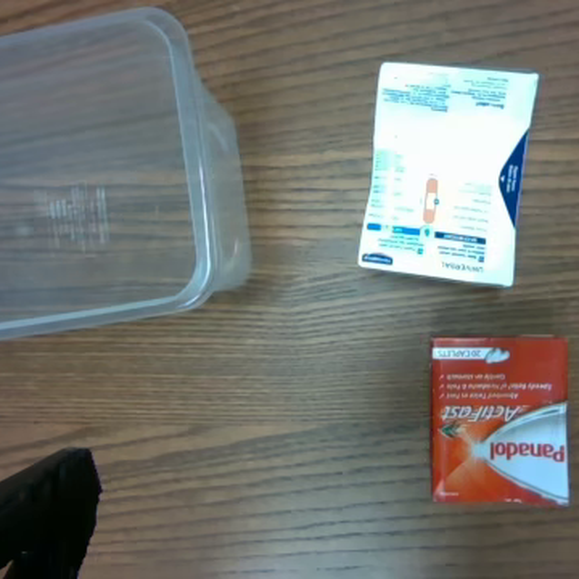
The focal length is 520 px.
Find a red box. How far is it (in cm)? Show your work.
Position in the image: (497, 375)
Edge pixels: (500, 338), (500, 500)
Size in pixels = 500 − 338 = 162 px
Physical size ≈ 8.4 cm
Distance from the camera = focal length × physical size / size in pixels = 520 × 8.4 / 162 = 27.0 cm
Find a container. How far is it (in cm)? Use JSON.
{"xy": [37, 206], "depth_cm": 33.8}
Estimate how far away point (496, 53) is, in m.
0.30
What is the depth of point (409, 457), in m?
0.31
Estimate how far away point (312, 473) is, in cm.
31.6
